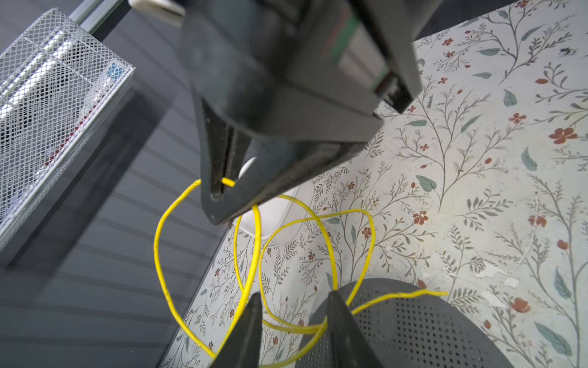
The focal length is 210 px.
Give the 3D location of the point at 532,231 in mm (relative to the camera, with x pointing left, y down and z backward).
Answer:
(-241, 45, -210)

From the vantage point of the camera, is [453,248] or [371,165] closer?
[453,248]

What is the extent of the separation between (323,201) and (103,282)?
508 millimetres

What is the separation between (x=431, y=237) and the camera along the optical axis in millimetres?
264

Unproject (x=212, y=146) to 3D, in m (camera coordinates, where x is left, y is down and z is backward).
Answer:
(0.037, -0.016, -0.093)

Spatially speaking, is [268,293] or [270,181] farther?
[268,293]

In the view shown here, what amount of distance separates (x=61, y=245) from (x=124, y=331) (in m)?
0.232

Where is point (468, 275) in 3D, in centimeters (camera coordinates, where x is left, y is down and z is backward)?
(-19.0, 9.3, -22.6)

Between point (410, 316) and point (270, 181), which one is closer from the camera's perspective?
point (270, 181)

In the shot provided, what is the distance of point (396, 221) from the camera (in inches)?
11.85

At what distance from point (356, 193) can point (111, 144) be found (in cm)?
51.5

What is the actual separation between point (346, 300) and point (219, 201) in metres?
0.196

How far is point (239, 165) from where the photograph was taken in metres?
0.111

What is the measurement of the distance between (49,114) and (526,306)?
63.7cm

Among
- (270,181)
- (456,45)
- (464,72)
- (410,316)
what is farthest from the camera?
(456,45)

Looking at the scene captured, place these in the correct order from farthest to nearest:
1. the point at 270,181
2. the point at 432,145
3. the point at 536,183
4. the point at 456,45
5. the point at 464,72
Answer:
the point at 456,45 > the point at 464,72 > the point at 432,145 > the point at 536,183 > the point at 270,181

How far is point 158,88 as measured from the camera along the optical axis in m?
0.489

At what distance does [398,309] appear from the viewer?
19.8 centimetres

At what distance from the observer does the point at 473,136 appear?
0.287 meters

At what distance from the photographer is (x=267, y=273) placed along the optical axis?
417 mm

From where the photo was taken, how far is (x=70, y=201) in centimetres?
41.1

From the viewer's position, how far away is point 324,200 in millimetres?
409

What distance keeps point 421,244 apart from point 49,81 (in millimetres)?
575
